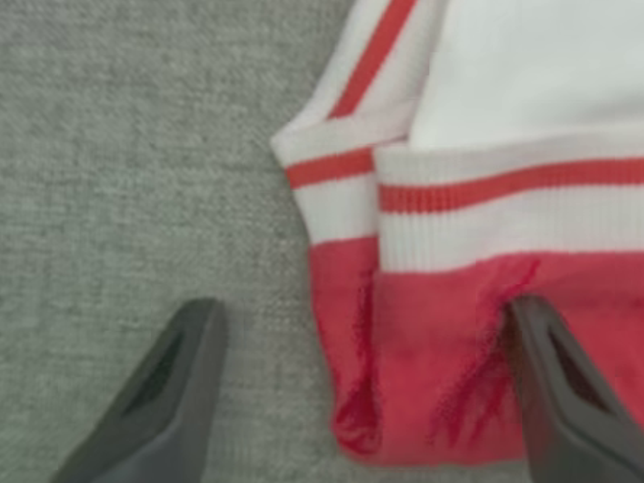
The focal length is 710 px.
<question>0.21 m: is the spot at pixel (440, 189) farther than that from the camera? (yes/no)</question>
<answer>No.</answer>
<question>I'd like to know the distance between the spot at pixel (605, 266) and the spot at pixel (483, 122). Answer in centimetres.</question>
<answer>2.7 cm.</answer>
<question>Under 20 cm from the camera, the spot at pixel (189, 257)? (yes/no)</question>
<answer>Yes.</answer>
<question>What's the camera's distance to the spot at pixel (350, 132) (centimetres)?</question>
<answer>10.1 cm.</answer>
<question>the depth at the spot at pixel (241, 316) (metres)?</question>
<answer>0.099 m.</answer>
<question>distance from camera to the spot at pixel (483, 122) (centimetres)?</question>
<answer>10.1 cm.</answer>
